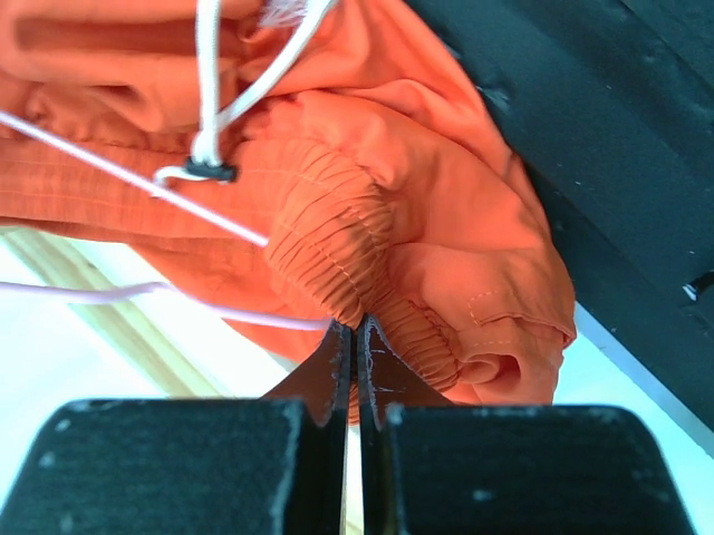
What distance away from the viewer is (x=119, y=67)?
164 mm

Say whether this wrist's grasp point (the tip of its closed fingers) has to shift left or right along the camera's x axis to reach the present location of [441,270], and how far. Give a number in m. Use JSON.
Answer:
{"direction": "right", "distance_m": 0.031}

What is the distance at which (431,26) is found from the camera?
0.172 m

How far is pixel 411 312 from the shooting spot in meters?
0.152

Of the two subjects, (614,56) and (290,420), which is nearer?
(290,420)

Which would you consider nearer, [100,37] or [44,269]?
[100,37]

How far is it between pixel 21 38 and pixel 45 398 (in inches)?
17.56

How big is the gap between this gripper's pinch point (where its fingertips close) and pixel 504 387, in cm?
6.1

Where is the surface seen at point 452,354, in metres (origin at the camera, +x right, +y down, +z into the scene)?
(0.032, 0.029, 0.152)

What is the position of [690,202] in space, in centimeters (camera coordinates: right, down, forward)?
(12.1, -2.5, 15.8)

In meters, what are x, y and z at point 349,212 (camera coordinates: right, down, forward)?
(-0.004, -0.020, 0.146)

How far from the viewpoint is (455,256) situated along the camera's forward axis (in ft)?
0.520

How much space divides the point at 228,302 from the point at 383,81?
16.3cm

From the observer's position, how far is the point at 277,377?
40.7cm

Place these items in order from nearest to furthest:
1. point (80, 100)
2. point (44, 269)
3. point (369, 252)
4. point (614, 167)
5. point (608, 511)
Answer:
point (608, 511) → point (369, 252) → point (614, 167) → point (80, 100) → point (44, 269)

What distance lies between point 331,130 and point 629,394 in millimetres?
198

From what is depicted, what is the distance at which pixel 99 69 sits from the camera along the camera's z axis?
16.5cm

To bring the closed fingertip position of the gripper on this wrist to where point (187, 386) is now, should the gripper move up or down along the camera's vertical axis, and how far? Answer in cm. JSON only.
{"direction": "down", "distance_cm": 10.8}

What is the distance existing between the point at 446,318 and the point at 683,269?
10.3 cm

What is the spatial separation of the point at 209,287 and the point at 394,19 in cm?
18.5

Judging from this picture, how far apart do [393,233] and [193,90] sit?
9.5 centimetres

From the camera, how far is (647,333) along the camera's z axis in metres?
0.201

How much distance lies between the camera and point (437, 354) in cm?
15.0

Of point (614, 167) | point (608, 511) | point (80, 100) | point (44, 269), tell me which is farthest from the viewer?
point (44, 269)

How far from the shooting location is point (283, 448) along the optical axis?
0.034 meters

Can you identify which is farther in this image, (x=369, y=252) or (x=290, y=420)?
(x=369, y=252)

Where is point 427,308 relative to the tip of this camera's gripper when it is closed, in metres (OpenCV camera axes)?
(0.026, -0.004, 0.009)
